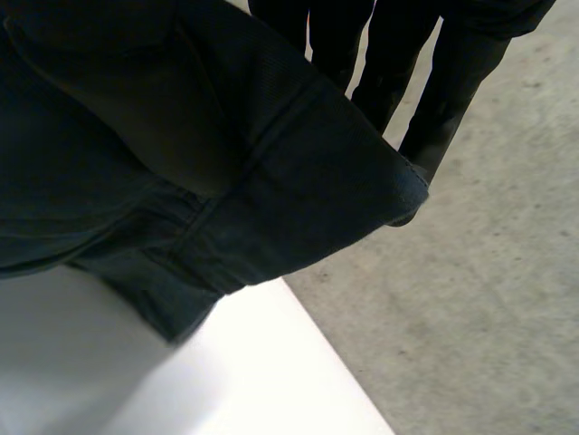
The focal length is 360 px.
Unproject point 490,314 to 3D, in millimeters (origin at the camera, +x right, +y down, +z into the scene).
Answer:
(352, 171, 610)

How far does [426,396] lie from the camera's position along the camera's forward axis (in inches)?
25.43

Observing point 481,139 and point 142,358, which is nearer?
point 142,358

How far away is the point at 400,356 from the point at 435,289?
14.4cm

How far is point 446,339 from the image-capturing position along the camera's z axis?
0.636 m

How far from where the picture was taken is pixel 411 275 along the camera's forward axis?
660 mm

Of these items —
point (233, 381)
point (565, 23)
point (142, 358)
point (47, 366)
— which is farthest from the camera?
point (565, 23)

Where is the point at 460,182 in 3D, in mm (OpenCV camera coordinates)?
(310, -57, 631)

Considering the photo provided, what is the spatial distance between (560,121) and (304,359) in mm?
574

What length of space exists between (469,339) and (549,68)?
47.5cm

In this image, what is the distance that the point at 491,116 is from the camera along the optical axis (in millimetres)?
614

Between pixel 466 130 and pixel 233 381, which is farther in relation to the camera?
pixel 466 130

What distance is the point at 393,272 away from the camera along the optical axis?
2.204 ft

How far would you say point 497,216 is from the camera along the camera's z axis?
0.609 metres

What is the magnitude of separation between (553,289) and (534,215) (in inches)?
4.88

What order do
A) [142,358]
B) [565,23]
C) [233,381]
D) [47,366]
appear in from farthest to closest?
1. [565,23]
2. [233,381]
3. [142,358]
4. [47,366]

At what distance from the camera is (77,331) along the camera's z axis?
1.057ft

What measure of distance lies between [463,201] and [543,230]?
0.423ft

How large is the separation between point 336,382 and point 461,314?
0.252m

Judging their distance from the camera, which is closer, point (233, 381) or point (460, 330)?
point (233, 381)

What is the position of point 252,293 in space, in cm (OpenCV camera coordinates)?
(-5.8, 13.5, 61.3)

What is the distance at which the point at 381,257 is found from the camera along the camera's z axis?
0.682 m

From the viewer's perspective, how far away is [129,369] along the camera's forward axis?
1.106ft
